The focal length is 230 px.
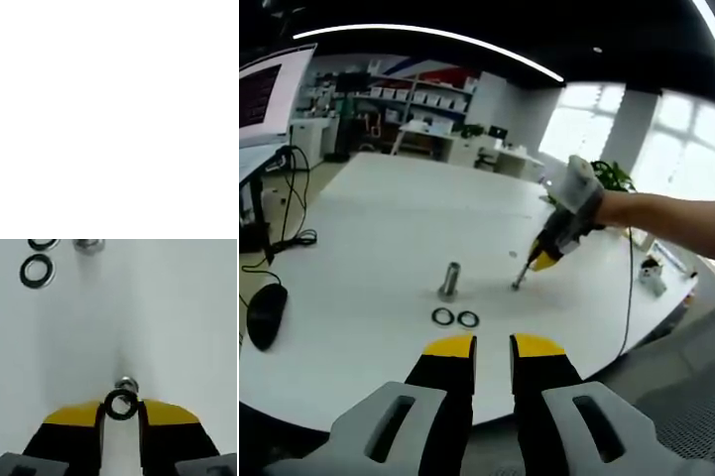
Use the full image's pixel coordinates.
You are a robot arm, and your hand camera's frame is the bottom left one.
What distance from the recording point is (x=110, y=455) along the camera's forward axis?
0.194 metres

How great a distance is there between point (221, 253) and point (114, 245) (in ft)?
0.363

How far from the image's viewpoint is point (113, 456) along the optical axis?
194mm

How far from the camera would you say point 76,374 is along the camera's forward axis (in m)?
0.197

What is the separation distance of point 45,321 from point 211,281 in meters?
0.160

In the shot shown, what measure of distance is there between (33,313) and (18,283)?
36mm

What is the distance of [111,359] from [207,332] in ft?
0.293

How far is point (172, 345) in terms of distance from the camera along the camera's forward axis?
0.199 meters

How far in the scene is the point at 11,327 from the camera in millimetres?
199

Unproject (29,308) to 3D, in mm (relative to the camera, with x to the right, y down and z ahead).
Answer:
(-83, -42, 200)

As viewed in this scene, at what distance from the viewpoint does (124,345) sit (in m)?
0.199

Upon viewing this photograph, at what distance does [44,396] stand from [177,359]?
4.69 inches

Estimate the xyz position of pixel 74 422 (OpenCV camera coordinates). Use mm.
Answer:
(-18, 27, 92)

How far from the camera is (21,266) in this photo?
0.201 meters

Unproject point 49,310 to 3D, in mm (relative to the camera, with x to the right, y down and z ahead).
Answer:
(-62, -40, 200)

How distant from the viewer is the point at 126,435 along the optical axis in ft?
0.639

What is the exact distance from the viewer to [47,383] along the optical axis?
0.197 metres

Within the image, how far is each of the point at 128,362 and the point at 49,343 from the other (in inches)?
2.77
